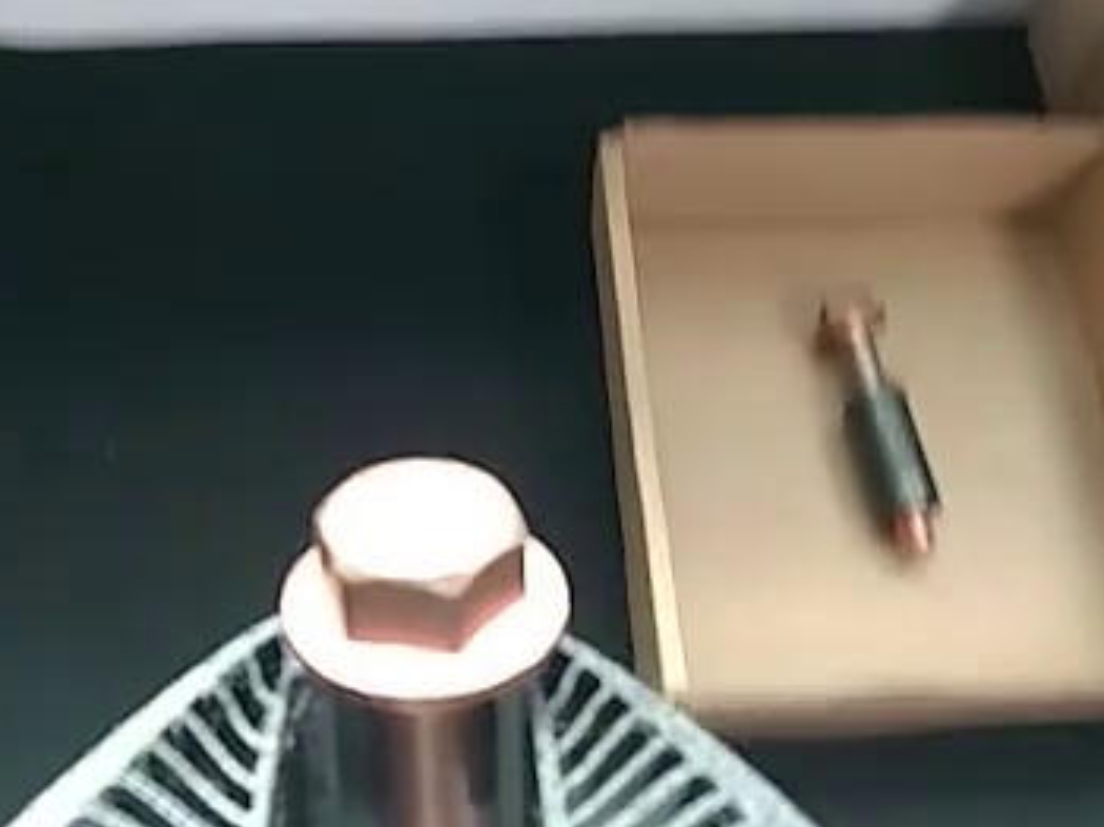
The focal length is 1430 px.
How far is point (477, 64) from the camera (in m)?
0.436
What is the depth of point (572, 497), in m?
0.381
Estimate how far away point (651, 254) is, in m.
0.409
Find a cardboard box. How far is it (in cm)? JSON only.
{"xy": [654, 452], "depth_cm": 36.1}
